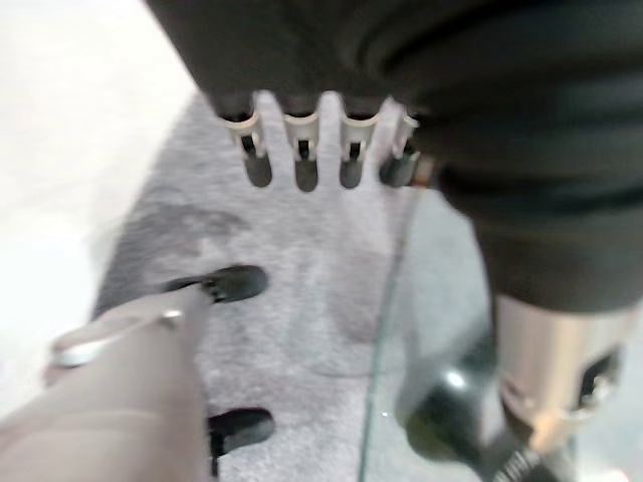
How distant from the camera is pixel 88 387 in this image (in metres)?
0.227

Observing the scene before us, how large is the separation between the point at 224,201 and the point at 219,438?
0.457m

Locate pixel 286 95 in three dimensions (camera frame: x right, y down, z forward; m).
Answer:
(-0.012, -0.045, 0.086)

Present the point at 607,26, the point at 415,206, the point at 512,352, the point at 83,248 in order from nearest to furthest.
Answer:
the point at 607,26, the point at 512,352, the point at 83,248, the point at 415,206

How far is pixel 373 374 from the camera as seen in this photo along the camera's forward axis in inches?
29.04

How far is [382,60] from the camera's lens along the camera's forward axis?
58 mm

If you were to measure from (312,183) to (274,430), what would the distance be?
635 mm

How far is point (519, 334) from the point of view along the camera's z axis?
61 millimetres

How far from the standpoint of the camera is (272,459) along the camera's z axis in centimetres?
68.0

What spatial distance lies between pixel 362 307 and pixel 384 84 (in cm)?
68.1

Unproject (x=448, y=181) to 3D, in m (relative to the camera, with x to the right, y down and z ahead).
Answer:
(0.024, -0.016, 0.064)

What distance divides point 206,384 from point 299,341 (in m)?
0.204

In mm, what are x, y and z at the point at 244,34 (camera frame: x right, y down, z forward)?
(-19, -50, 69)

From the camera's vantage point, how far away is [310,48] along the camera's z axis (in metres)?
0.067

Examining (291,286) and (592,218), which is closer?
(592,218)

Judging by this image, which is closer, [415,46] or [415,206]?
[415,46]

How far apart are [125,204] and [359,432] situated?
0.696m

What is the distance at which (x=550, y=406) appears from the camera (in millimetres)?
61

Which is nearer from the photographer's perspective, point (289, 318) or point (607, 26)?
point (607, 26)

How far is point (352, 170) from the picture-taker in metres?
0.181

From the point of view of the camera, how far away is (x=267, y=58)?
7.4 centimetres

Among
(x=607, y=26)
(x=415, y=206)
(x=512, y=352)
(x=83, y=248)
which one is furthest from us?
(x=415, y=206)

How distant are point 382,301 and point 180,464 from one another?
1.953ft
